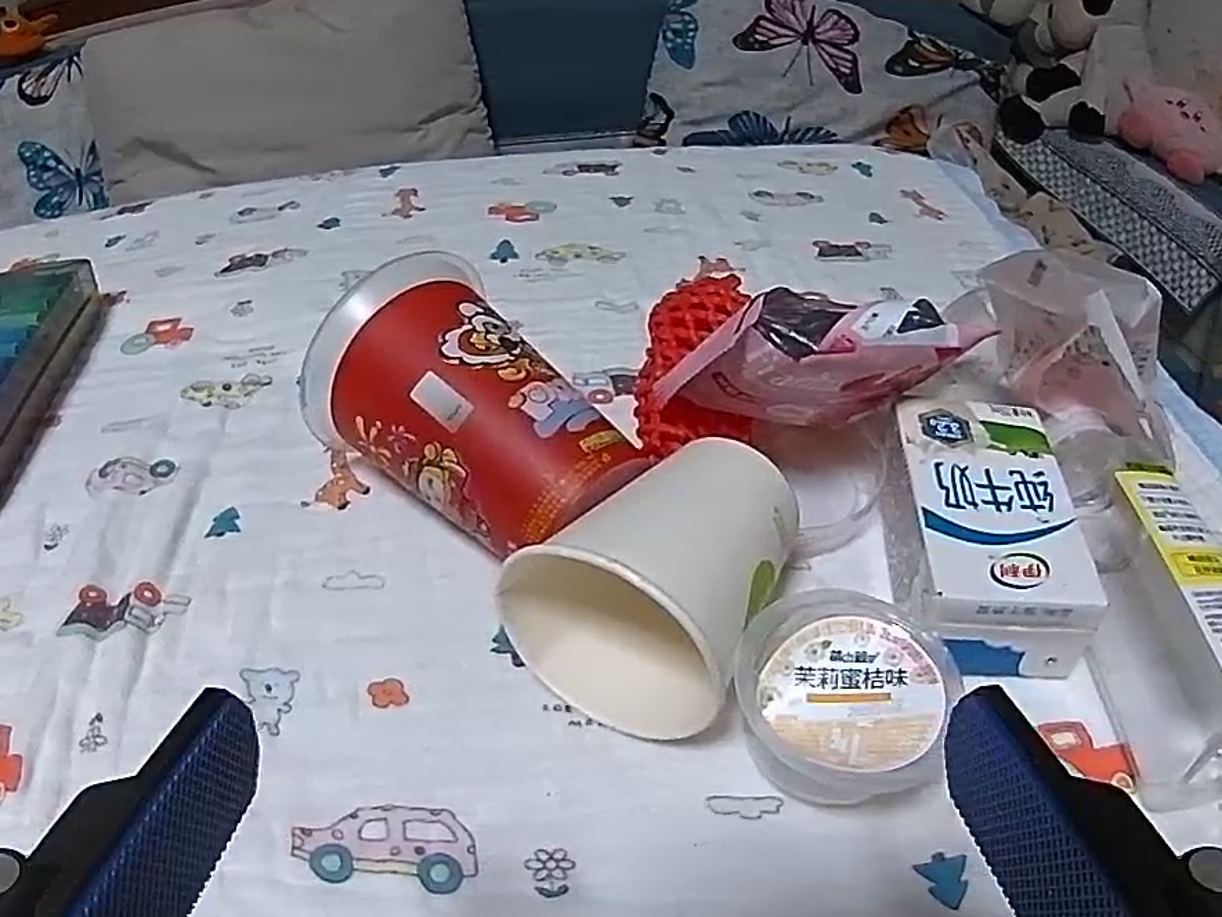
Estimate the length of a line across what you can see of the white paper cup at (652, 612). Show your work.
Physical span ≈ 9.8 cm
Edge pixels: (542, 682), (798, 522)
Apparent span = √((798 - 542)² + (682 - 522)²) = 302 px
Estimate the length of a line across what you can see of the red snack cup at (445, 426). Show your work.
Physical span ≈ 6.7 cm
Edge pixels: (392, 476), (530, 347)
Apparent span = √((530 - 392)² + (476 - 347)²) = 189 px
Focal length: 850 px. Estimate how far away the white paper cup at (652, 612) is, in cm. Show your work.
Distance = focal length · physical span / apparent span = 850 · 9.8 / 302 = 27.6 cm
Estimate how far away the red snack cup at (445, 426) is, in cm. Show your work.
Distance = focal length · physical span / apparent span = 850 · 6.7 / 189 = 30.1 cm
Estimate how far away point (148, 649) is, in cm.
27.2
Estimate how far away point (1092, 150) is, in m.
1.151
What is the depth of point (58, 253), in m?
0.540
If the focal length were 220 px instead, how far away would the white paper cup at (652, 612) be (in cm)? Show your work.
Distance = focal length · physical span / apparent span = 220 · 9.8 / 302 = 7.1 cm
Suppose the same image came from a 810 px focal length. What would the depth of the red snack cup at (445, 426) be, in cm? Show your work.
Distance = focal length · physical span / apparent span = 810 · 6.7 / 189 = 28.7 cm
